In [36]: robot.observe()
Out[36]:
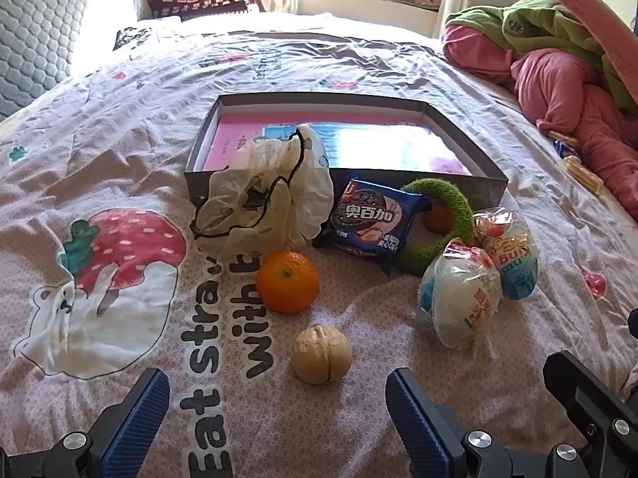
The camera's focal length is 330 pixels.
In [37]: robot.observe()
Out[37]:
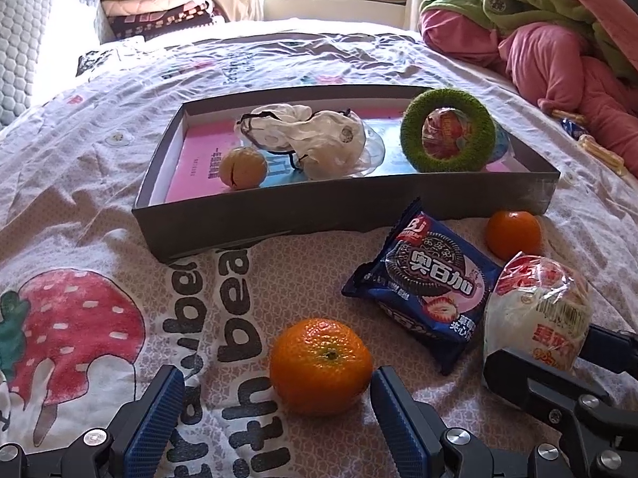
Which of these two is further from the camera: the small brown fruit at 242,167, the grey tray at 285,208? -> small brown fruit
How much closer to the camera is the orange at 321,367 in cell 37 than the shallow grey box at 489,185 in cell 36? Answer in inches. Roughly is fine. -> 6
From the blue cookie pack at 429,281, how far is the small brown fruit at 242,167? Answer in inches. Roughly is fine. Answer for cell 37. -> 5
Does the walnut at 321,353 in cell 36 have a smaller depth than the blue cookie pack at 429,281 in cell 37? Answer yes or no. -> no
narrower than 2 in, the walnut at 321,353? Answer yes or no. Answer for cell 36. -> yes
